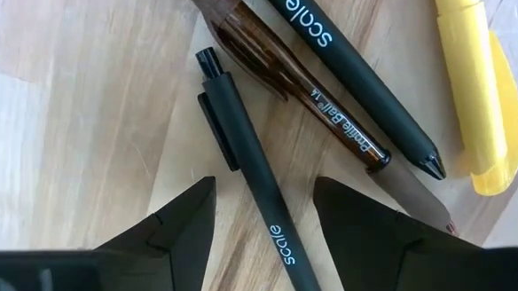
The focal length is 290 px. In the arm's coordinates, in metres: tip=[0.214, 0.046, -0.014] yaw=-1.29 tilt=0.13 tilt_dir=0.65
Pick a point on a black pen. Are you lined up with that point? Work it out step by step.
Black pen: pixel (299, 10)
Going straight down, the gripper lands at: (273, 192)
Offset right in the image ~ 0.005 m
Offset up in the image ~ 0.061 m
Image right, in the arm's axes = (cos(yaw), sin(yaw)) = (cos(-1.29), sin(-1.29)) = (0.277, -0.961)
Image up, in the arm's axes = (-sin(yaw), cos(yaw)) = (0.961, 0.277)
Move = offset right * image right + offset up * image up = 0.005 * (0.277, -0.961) + 0.061 * (0.961, 0.277) = (0.060, 0.012) m
Target = tip + move = (0.214, 0.046) + (0.060, 0.012) = (0.274, 0.058) m
Length of the move = sqrt(0.060**2 + 0.012**2) = 0.061 m
Lined up (within 0.02 m)? 0.061 >= 0.02, so no
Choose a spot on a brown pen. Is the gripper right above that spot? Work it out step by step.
Brown pen: pixel (246, 37)
Going straight down, the gripper lands at: (273, 192)
Offset right in the image ~ -0.009 m
Offset up in the image ~ 0.054 m
Image right, in the arm's axes = (cos(yaw), sin(yaw)) = (cos(-1.29), sin(-1.29)) = (0.277, -0.961)
Image up, in the arm's axes = (-sin(yaw), cos(yaw)) = (0.961, 0.277)
Move = offset right * image right + offset up * image up = -0.009 * (0.277, -0.961) + 0.054 * (0.961, 0.277) = (0.049, 0.024) m
Target = tip + move = (0.214, 0.046) + (0.049, 0.024) = (0.263, 0.070) m
Length of the move = sqrt(0.049**2 + 0.024**2) = 0.055 m
Lined up (within 0.02 m)? 0.055 >= 0.02, so no
